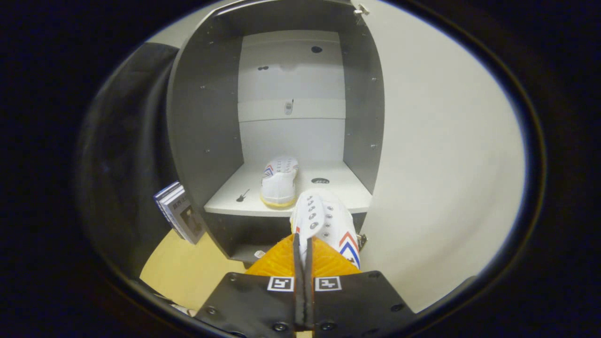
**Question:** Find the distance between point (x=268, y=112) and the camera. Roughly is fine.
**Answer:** 43 cm

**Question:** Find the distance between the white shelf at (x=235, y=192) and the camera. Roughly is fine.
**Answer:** 31 cm

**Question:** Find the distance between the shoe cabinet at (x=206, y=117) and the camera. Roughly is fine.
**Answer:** 26 cm

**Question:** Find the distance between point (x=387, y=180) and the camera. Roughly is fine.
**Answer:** 21 cm

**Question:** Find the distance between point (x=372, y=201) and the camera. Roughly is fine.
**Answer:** 26 cm

